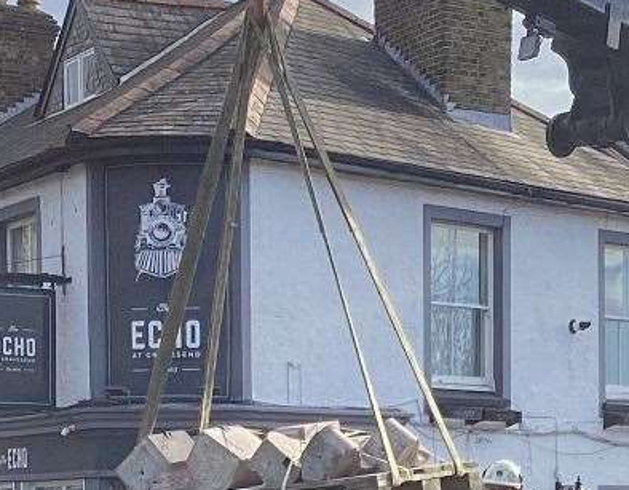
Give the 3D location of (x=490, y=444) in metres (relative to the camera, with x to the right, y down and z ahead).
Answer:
(1.90, 2.14, 17.28)

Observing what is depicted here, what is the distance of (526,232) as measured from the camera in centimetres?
1790

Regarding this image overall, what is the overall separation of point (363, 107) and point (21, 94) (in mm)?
6915

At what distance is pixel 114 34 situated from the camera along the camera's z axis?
63.4 ft

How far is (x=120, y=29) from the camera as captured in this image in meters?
19.5

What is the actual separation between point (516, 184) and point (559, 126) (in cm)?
906

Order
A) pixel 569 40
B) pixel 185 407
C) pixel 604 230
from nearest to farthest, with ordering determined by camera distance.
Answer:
pixel 569 40 < pixel 185 407 < pixel 604 230

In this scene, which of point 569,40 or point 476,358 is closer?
point 569,40

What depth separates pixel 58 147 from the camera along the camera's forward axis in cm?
1592

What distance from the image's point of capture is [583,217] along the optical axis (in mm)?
18413

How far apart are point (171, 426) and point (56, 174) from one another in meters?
2.98

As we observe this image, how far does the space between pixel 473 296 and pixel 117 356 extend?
413 cm

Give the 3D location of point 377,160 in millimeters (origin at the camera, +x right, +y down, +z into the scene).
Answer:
(640, -859, 16331)

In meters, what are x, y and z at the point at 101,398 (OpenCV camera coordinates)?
(-2.06, 1.48, 15.63)

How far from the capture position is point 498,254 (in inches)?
697

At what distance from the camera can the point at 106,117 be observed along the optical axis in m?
16.0

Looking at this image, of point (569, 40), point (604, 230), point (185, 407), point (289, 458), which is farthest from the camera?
point (604, 230)

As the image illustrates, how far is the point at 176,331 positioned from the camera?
7002mm

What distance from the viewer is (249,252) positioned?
15.7 m

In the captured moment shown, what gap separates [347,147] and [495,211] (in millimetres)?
2225

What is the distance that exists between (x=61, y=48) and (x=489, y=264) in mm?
6104

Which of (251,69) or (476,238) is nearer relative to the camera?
(251,69)

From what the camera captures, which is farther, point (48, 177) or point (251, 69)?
point (48, 177)
